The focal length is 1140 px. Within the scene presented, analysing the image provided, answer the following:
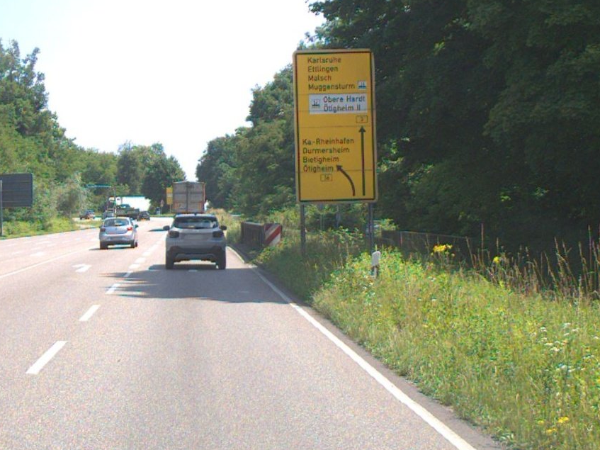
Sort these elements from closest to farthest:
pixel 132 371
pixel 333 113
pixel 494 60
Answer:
pixel 132 371, pixel 494 60, pixel 333 113

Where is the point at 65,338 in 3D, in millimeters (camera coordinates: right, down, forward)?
(-2998, 1387, 14480)

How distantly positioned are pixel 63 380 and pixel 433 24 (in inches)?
742

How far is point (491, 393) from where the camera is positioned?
949 cm

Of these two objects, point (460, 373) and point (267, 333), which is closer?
point (460, 373)

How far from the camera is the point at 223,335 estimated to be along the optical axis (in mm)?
15152

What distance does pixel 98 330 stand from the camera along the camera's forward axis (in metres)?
15.5

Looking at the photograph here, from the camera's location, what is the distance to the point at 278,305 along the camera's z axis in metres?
20.0

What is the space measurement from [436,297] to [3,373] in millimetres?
6779

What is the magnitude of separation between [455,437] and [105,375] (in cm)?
406

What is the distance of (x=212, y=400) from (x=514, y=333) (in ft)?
9.34

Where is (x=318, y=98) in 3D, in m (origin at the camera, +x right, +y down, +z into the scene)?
(0.46, -3.14, 29.88)

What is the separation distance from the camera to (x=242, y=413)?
9.10 m

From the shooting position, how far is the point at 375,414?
9237 mm

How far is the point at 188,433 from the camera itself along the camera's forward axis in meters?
8.30

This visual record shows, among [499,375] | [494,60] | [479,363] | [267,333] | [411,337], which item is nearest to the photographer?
[499,375]

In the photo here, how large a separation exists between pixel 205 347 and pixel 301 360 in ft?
5.02

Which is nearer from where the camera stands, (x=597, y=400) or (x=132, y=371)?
(x=597, y=400)

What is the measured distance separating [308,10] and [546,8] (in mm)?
11286

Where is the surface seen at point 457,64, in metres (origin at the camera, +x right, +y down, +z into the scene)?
(3.73, -3.66, 27.64)

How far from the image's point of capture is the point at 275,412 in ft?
30.6

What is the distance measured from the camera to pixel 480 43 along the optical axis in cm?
2804
